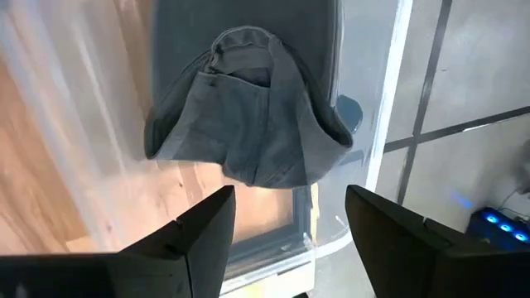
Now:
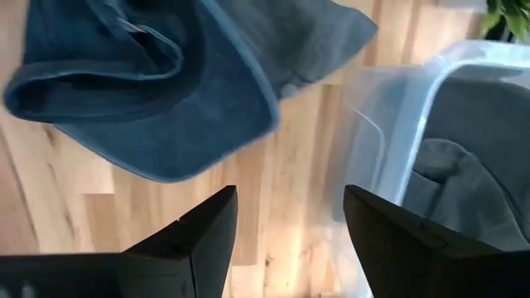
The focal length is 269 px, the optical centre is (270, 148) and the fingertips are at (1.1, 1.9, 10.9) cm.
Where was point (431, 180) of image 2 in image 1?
[256, 84]
